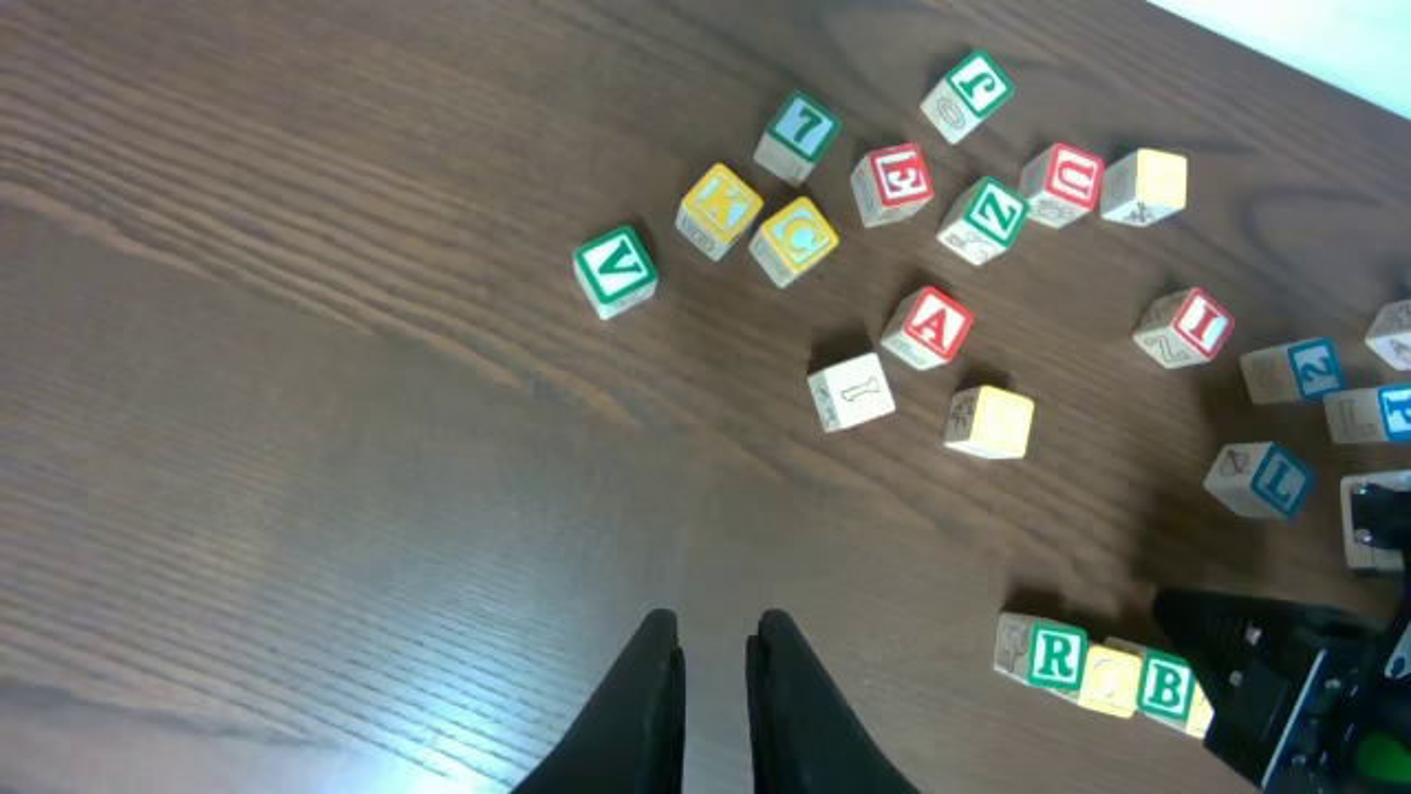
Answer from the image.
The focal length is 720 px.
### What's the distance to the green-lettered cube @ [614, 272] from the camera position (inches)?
The green-lettered cube @ [614, 272] appears at a camera distance of 13.2 in.

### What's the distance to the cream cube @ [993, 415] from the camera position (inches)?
The cream cube @ [993, 415] appears at a camera distance of 14.0 in.

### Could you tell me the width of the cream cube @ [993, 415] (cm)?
To grasp the cream cube @ [993, 415], the gripper must open about 3.9 cm.

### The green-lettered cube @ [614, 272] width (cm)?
Measured across, the green-lettered cube @ [614, 272] comes to 3.3 cm.

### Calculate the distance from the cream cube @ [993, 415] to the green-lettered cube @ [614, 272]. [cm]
A string stretched from the cream cube @ [993, 415] to the green-lettered cube @ [614, 272] would measure 19.8 cm.

